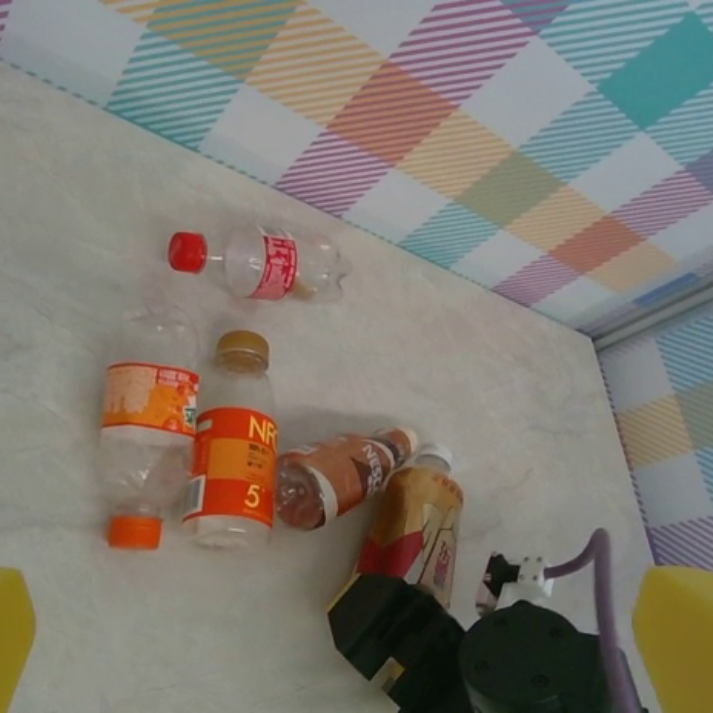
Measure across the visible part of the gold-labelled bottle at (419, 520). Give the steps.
Real size ≈ 6.7 cm
Edges: (377, 505), (456, 533)
Size in the image = √((456 − 377)² + (533 − 505)²) = 84 px
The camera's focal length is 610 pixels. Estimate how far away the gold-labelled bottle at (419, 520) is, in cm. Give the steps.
Distance = focal length × real size ÷ size in the image = 610 × 6.7 ÷ 84 = 48.7 cm
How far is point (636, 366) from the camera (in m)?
0.912
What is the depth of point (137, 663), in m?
0.356
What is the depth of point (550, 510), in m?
0.686
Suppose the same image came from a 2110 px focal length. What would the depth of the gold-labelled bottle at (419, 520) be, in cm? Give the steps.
Distance = focal length × real size ÷ size in the image = 2110 × 6.7 ÷ 84 = 168.3 cm
